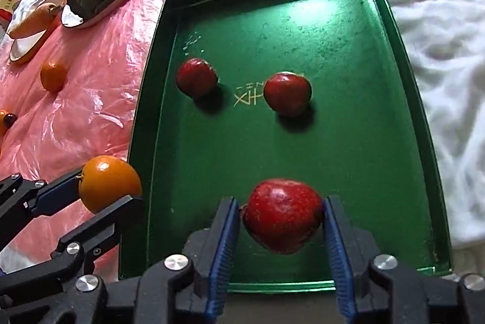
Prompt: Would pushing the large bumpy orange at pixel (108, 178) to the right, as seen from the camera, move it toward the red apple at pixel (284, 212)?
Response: yes

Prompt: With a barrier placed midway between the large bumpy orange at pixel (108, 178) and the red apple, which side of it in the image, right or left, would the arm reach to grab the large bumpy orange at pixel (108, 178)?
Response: left

